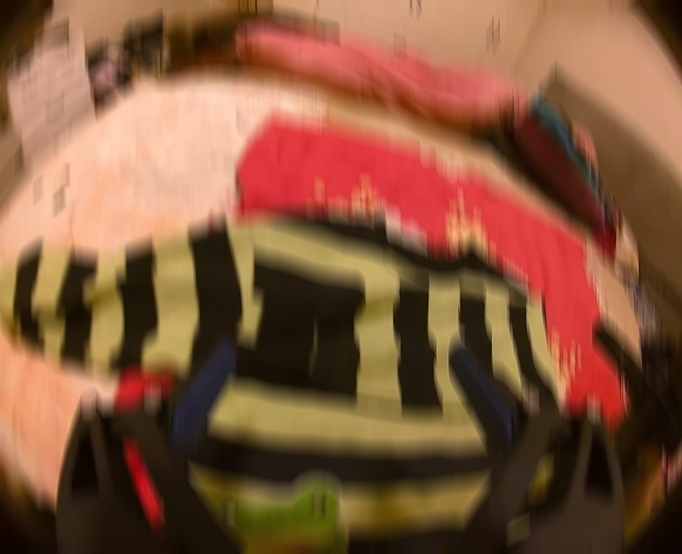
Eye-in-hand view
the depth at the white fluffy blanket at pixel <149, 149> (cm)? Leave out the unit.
33.2
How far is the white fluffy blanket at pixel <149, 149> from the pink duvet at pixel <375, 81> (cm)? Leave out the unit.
57.7
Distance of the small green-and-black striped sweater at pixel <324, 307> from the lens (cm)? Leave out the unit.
21.9
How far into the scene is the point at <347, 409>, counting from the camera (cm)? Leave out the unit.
19.3
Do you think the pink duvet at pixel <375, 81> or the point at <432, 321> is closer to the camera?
point at <432, 321>
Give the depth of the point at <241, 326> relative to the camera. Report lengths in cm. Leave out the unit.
20.5
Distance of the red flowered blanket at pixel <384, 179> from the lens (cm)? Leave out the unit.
38.6
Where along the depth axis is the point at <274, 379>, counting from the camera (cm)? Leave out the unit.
19.0
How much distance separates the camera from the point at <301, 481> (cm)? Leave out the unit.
14.9
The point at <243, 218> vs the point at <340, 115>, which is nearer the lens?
point at <243, 218>
